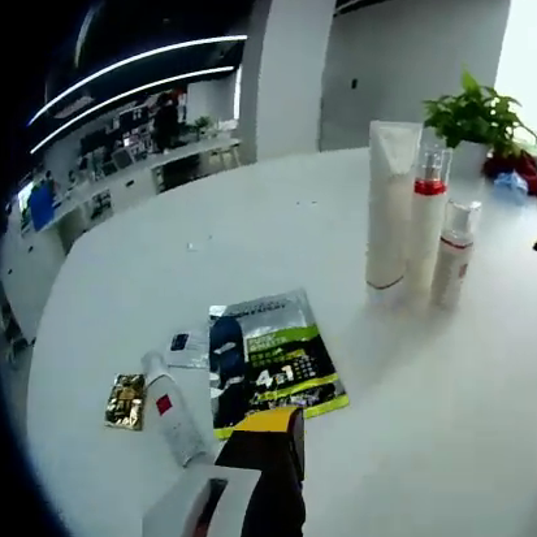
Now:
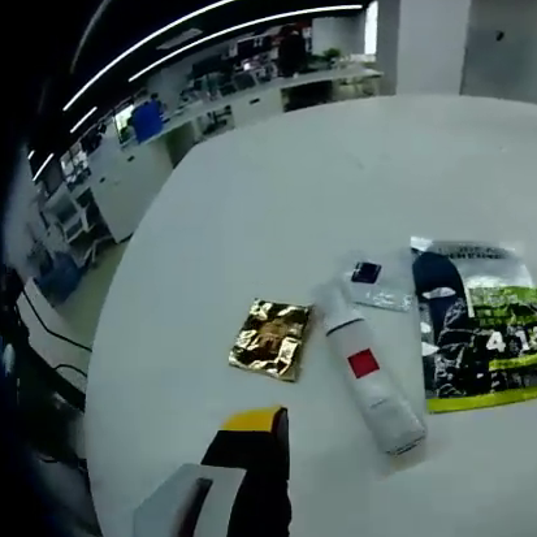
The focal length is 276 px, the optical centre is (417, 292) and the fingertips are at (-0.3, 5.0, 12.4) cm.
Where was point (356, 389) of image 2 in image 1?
[162, 424]
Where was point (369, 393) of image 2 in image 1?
[167, 425]
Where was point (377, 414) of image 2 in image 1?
[171, 439]
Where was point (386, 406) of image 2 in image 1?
[175, 432]
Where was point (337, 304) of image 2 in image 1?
[155, 369]
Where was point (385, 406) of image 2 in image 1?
[174, 432]
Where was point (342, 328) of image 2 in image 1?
[152, 383]
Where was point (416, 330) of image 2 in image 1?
[208, 380]
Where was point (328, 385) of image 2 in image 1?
[156, 427]
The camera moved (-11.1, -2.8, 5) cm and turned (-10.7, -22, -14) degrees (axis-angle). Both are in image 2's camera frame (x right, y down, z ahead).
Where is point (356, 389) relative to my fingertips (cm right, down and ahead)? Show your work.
In image 1: (162, 424)
Lens distortion: too large to triangulate
Depth by eye ≈ 14.4 cm
Right of the camera ≈ -3.4 cm
Down from the camera ≈ 5.4 cm
Offset = (right, down, depth) − fingertips = (-3.4, 5.4, 14.4) − (-0.3, 5.0, 12.4) = (-3.1, 0.4, 2.0) cm
Between the fingers? no
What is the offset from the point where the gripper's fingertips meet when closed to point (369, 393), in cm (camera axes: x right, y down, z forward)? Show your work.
In image 1: (167, 425)
Lens distortion: too large to triangulate
Depth by eye ≈ 14.1 cm
Right of the camera ≈ -2.6 cm
Down from the camera ≈ 5.5 cm
Offset = (right, down, depth) − fingertips = (-2.6, 5.5, 14.1) − (-0.3, 5.0, 12.4) = (-2.3, 0.5, 1.7) cm
Between the fingers? no
